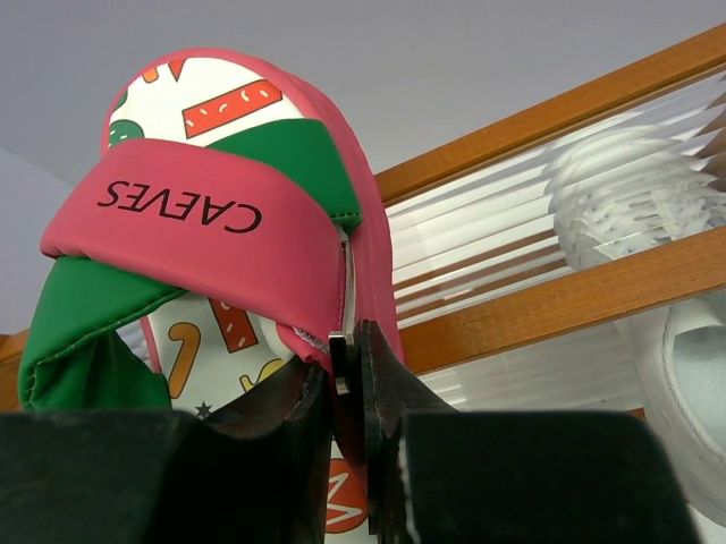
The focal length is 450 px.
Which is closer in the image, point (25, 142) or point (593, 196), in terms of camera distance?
point (593, 196)

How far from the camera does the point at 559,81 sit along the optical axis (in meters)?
0.404

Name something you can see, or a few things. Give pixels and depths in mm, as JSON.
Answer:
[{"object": "shelf", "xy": [545, 300], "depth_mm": 167}]

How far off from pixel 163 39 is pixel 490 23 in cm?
27.7

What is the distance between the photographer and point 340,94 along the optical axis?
0.437m

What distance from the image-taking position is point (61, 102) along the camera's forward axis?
1.521 feet

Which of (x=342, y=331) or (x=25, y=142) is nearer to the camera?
(x=342, y=331)

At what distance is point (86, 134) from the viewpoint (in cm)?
50.9

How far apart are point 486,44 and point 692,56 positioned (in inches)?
8.93

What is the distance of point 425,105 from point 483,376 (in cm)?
26.6

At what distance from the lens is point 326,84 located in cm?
42.6

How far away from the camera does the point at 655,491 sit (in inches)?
1.18

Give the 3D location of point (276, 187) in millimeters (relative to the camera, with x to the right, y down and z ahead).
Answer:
(-26, -26, 131)

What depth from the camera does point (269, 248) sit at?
4.79 inches

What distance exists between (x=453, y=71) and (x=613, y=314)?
0.315 m

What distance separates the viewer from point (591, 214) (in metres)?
0.238

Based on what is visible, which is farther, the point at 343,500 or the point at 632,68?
the point at 632,68

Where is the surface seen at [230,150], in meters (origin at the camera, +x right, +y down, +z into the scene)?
(-0.044, -0.041, 0.147)
